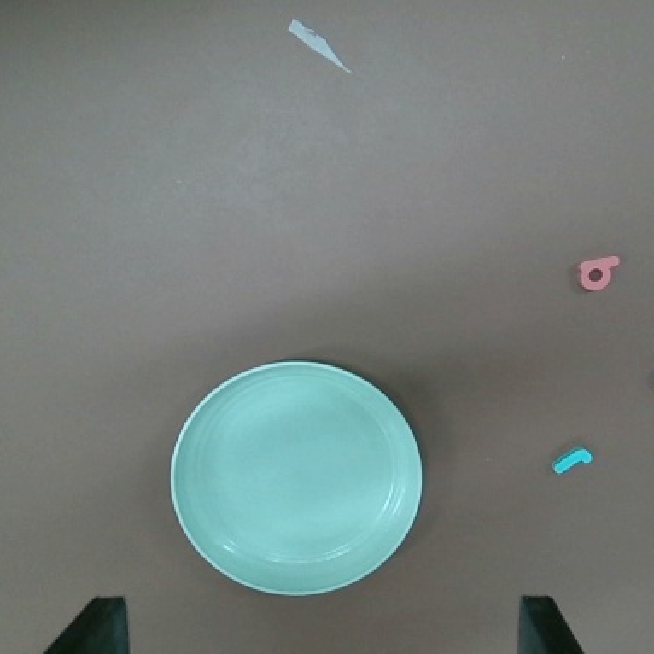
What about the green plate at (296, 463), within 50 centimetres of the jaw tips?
yes
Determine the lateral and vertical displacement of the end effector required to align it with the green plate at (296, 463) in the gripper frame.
4.8 centimetres to the left, 5.4 centimetres down
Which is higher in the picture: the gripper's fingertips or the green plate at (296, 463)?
the green plate at (296, 463)
